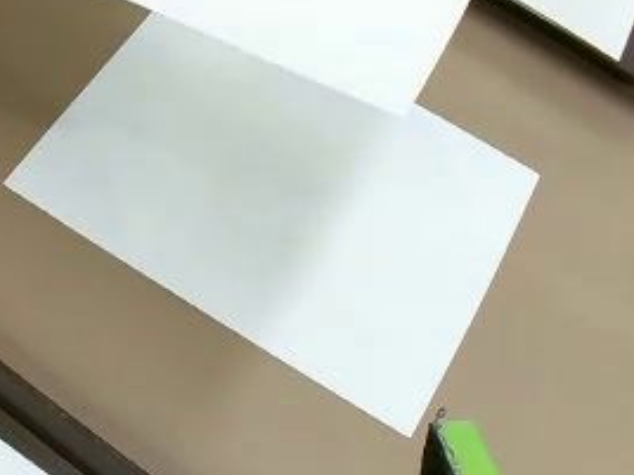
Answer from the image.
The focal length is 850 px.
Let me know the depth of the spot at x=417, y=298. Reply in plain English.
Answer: The spot at x=417, y=298 sits 53.9cm from the camera.
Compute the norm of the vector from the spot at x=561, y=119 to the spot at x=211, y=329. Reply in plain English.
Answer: A string stretched from the spot at x=561, y=119 to the spot at x=211, y=329 would measure 31.3cm.
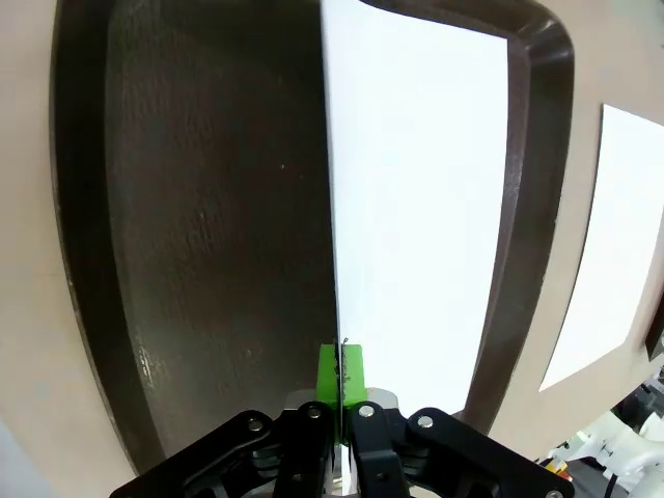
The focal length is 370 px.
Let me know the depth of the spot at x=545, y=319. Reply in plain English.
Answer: The spot at x=545, y=319 sits 31.9cm from the camera.
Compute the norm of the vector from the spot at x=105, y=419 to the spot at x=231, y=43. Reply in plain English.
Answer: A string stretched from the spot at x=105, y=419 to the spot at x=231, y=43 would measure 23.2cm.
